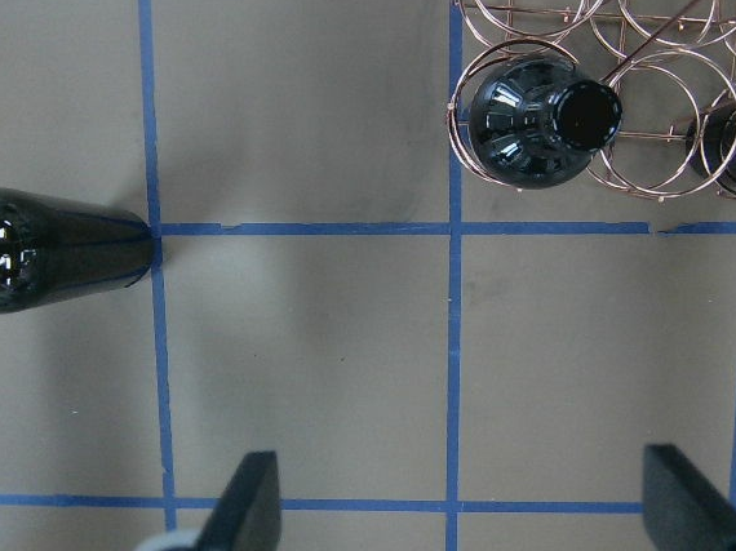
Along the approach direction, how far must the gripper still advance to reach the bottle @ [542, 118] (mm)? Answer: 90
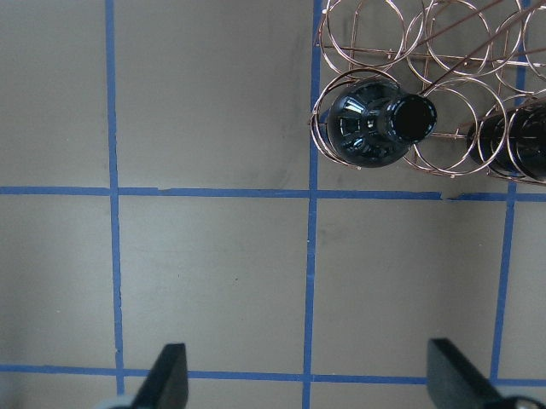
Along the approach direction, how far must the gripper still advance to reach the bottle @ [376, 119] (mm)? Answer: 116
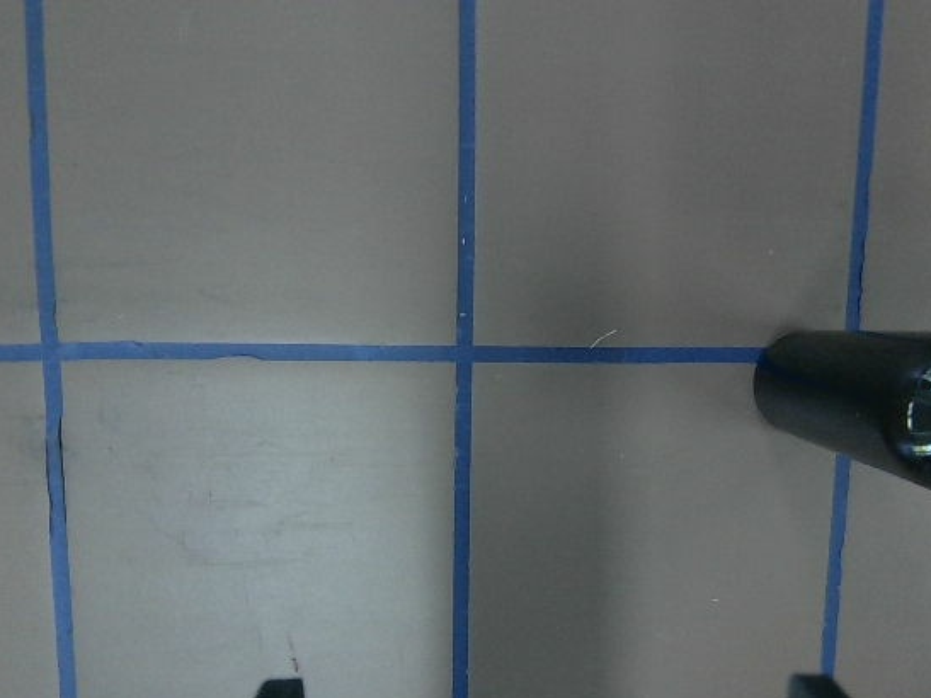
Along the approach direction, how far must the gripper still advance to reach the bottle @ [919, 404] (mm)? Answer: 179
